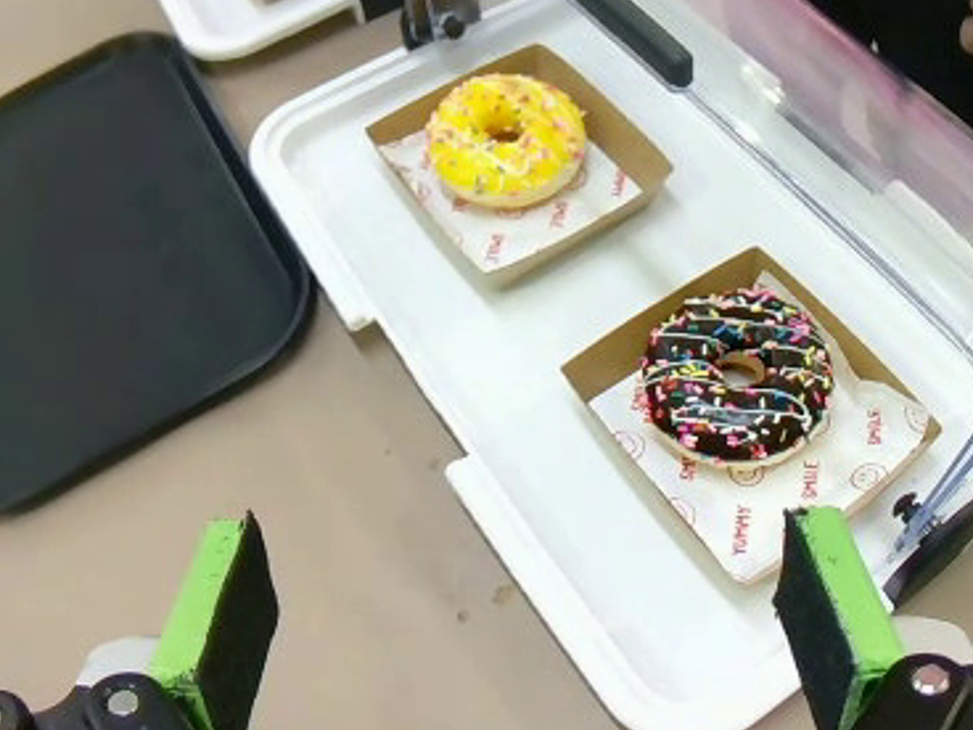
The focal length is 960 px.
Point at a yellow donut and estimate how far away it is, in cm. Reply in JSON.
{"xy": [506, 138], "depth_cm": 55.6}
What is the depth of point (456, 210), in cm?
53.8
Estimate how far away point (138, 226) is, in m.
0.565
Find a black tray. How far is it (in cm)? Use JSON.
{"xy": [99, 271], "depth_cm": 54.6}
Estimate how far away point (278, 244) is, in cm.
54.4
